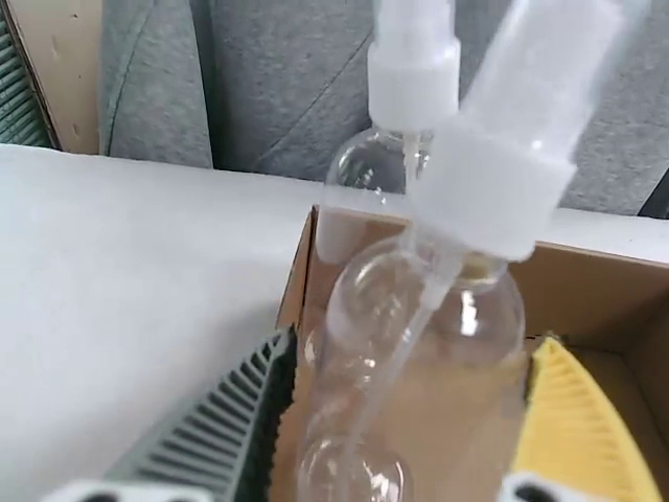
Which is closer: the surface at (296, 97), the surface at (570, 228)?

The surface at (296, 97)

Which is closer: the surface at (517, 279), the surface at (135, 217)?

The surface at (517, 279)

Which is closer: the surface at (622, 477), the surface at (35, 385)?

The surface at (622, 477)

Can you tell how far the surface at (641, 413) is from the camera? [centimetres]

19.2 centimetres

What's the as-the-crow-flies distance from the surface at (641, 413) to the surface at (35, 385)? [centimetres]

23.5 centimetres

